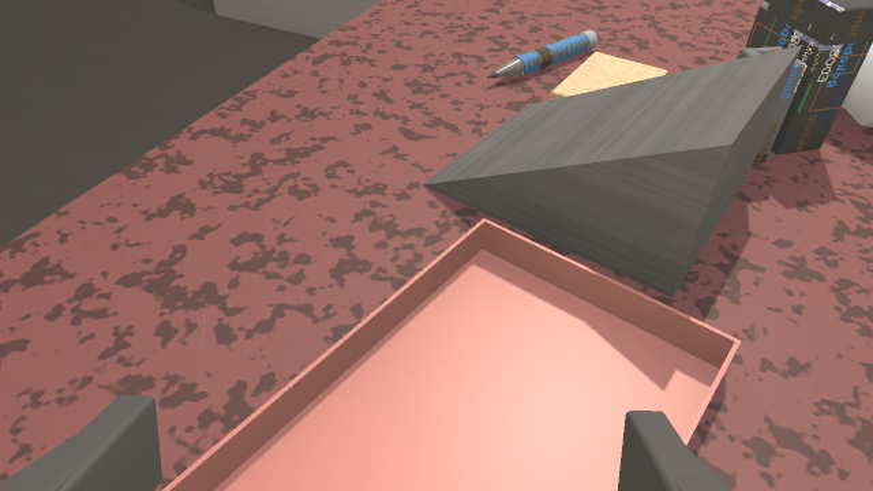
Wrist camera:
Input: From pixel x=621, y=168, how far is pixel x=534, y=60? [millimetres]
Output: 177 mm
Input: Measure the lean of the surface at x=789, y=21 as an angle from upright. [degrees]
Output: 0 degrees
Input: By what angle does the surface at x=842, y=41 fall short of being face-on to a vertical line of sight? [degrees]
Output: 90 degrees
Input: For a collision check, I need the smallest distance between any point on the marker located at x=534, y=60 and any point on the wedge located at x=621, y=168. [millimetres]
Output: 28 mm
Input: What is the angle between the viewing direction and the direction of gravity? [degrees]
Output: 49 degrees
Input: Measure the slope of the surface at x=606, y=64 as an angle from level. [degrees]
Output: 0 degrees
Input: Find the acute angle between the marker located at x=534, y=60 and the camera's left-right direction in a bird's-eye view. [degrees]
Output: 40 degrees
